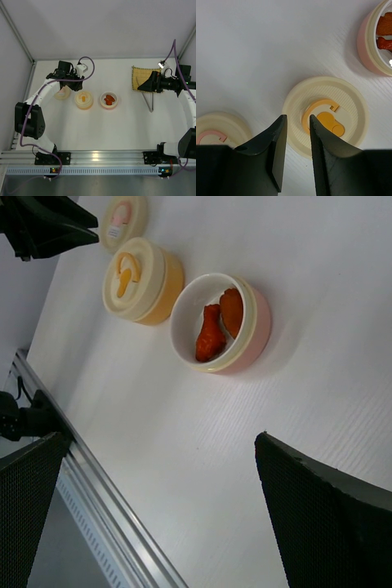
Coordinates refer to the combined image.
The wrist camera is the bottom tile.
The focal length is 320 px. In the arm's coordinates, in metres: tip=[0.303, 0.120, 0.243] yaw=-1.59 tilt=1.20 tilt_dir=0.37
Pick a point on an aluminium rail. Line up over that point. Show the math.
Aluminium rail: at (108, 522)
Spot straight below the gripper: (319, 444)
Offset right in the image ~ -0.350 m
Offset up in the image ~ -0.130 m
Image right, in the arm's axes = (cos(yaw), sin(yaw)) = (cos(-1.59), sin(-1.59)) = (-0.019, -1.000)
Image up, in the arm's axes = (-sin(yaw), cos(yaw)) = (1.000, -0.019)
Move = offset right * image right + offset up * image up = -0.350 * (-0.019, -1.000) + (-0.130) * (1.000, -0.019) = (-0.123, 0.352) m
Goal = tip + move = (0.303, 0.120) + (-0.123, 0.352) = (0.180, 0.472) m
Length of the move = sqrt((-0.123)**2 + 0.352**2) = 0.373 m
Already lined up (within 0.02 m)? 0.373 >= 0.02, so no
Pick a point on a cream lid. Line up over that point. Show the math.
Cream lid: at (145, 273)
Spot straight below the gripper: (319, 444)
Offset right in the image ~ -0.190 m
Offset up in the image ~ 0.230 m
Image right, in the arm's axes = (cos(yaw), sin(yaw)) = (cos(-1.59), sin(-1.59)) = (-0.019, -1.000)
Image up, in the arm's axes = (-sin(yaw), cos(yaw)) = (1.000, -0.019)
Move = offset right * image right + offset up * image up = -0.190 * (-0.019, -1.000) + 0.230 * (1.000, -0.019) = (0.234, 0.186) m
Goal = tip + move = (0.303, 0.120) + (0.234, 0.186) = (0.537, 0.306) m
Length of the move = sqrt(0.234**2 + 0.186**2) = 0.299 m
Already lined up (within 0.02 m)? 0.299 >= 0.02, so no
